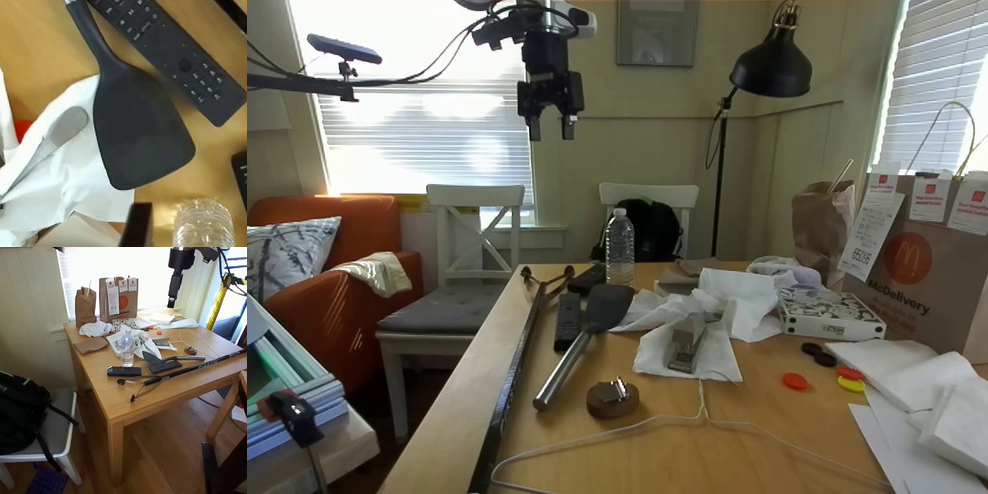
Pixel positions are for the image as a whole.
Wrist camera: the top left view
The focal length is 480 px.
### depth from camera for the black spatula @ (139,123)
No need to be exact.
around 48 cm

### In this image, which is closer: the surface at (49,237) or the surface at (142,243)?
the surface at (142,243)

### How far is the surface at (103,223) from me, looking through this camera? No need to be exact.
around 53 cm

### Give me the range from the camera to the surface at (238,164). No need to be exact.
around 47 cm

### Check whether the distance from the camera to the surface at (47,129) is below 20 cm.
no

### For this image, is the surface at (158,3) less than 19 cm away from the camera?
no

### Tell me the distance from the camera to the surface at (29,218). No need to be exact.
around 52 cm

